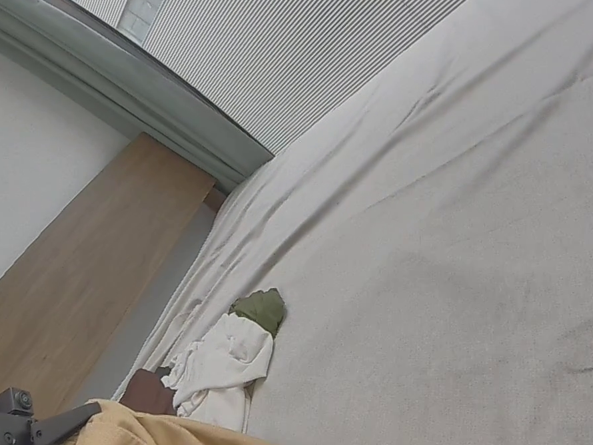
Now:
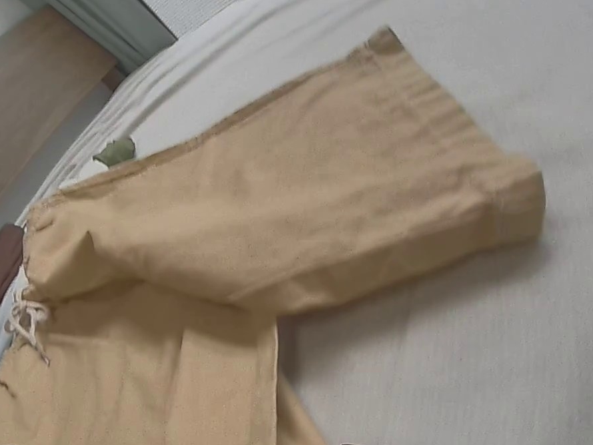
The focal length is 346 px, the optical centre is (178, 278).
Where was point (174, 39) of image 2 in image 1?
[270, 155]
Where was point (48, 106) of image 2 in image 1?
[158, 233]
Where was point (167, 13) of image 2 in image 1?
[259, 129]
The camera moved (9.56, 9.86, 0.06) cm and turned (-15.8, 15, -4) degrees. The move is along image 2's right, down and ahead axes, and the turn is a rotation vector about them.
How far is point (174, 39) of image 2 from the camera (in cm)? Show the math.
Match in image 1: (270, 155)
Lens distortion: too large to triangulate
Depth ≈ 115.1 cm
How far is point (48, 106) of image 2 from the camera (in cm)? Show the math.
Match in image 1: (158, 233)
Lens distortion: too large to triangulate
Depth ≈ 110.8 cm
